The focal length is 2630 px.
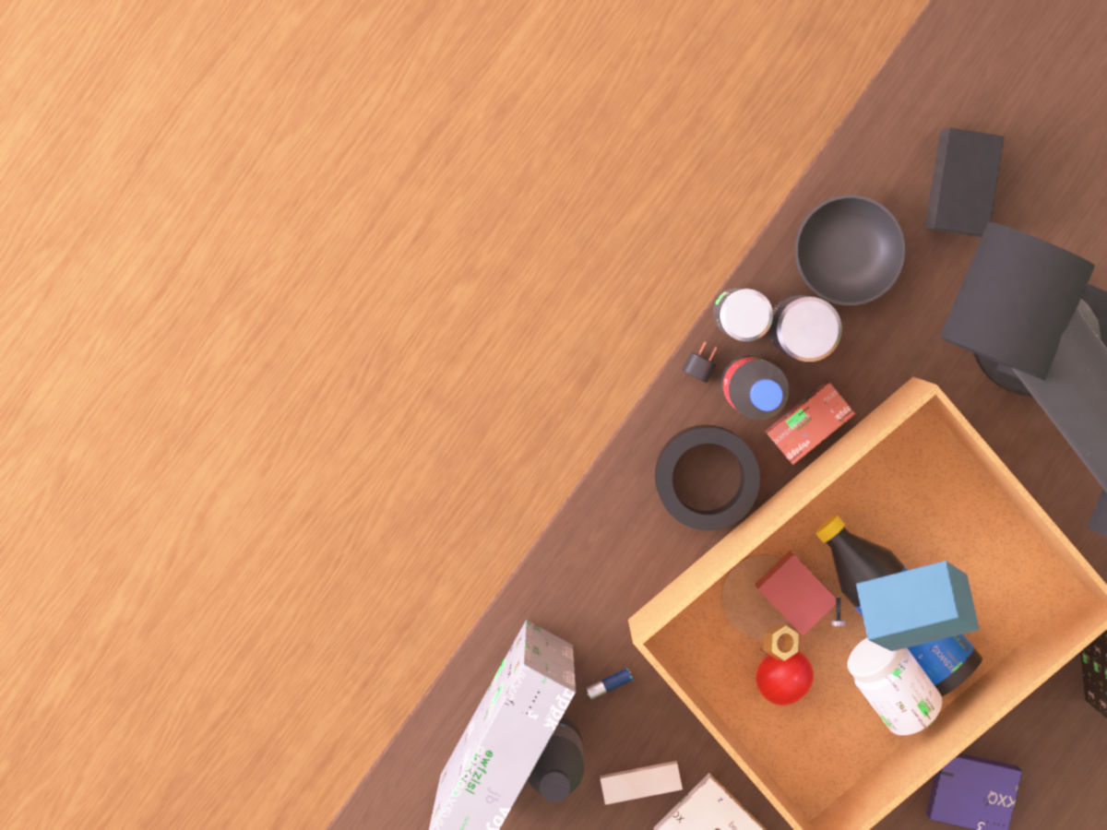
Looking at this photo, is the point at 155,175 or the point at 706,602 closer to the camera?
the point at 706,602

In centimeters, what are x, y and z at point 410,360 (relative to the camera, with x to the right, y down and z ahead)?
(-19.0, -7.3, 349.8)

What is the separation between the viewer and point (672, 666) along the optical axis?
108.91 inches

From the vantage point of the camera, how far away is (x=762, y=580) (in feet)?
9.141

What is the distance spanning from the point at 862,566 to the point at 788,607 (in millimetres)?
89

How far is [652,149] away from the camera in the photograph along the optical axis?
3.482 meters

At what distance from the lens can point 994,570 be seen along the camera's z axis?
2.812m

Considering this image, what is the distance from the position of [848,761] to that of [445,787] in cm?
45.7

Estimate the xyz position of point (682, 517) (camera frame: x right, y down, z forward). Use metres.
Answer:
(0.135, 0.108, 2.762)

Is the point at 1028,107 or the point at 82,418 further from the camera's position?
the point at 82,418

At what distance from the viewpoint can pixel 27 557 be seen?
351.4cm

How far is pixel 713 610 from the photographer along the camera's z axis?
281.4 cm

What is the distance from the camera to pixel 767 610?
281.0 cm

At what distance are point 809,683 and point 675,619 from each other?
0.524 ft

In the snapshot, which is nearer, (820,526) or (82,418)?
(820,526)

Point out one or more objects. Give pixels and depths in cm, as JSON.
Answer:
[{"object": "jar", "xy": [895, 687], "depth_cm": 269.6}, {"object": "block", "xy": [917, 606], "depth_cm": 260.5}]

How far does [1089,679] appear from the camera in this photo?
278.1 centimetres

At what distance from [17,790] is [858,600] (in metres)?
1.334
